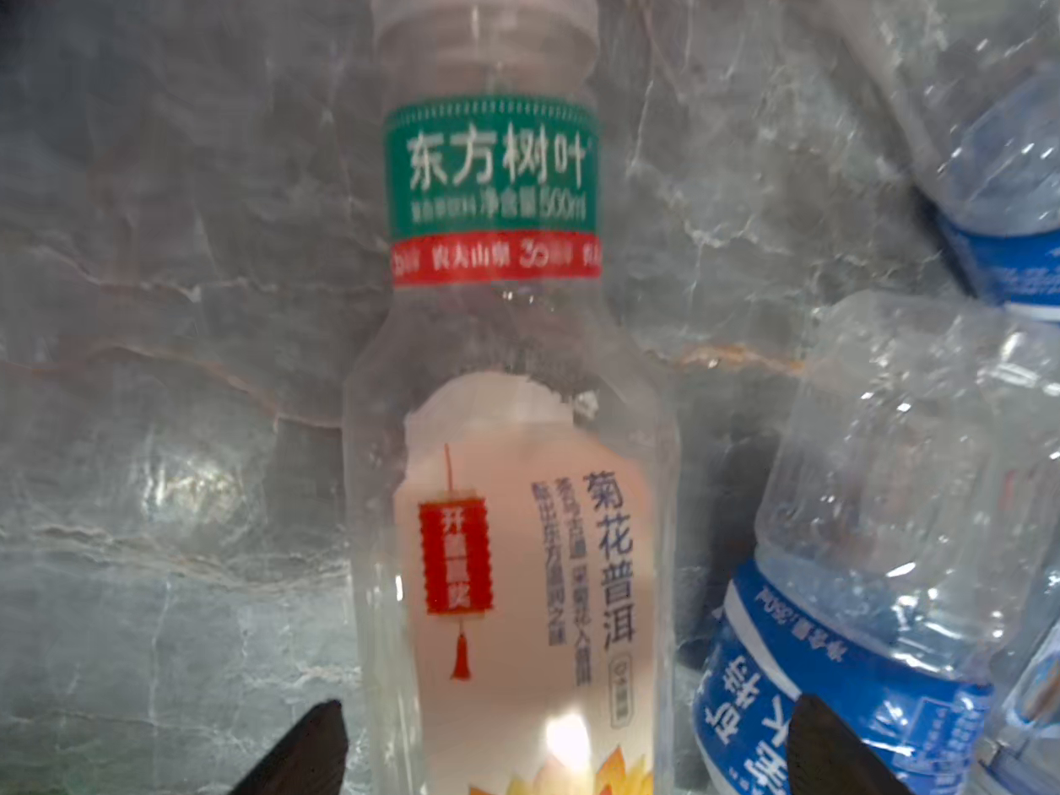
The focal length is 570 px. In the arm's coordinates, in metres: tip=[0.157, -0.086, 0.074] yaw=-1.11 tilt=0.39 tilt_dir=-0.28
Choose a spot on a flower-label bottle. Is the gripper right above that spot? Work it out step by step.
Flower-label bottle: at (517, 606)
Going straight down, the gripper lands at: (566, 726)
Offset right in the image ≈ -0.008 m
Offset up in the image ≈ 0.022 m
Image right, in the arm's axes = (cos(yaw), sin(yaw)) = (cos(-1.11), sin(-1.11)) = (0.445, -0.896)
Image up, in the arm's axes = (-sin(yaw), cos(yaw)) = (0.896, 0.445)
Move = offset right × image right + offset up × image up = -0.008 × (0.445, -0.896) + 0.022 × (0.896, 0.445) = (0.016, 0.017) m
New position = tip + move = (0.157, -0.086) + (0.016, 0.017) = (0.173, -0.069) m
Distance to move = √(0.016² + 0.017²) = 0.023 m
Lined up (within 0.02 m)? 0.023 ≥ 0.02, so no
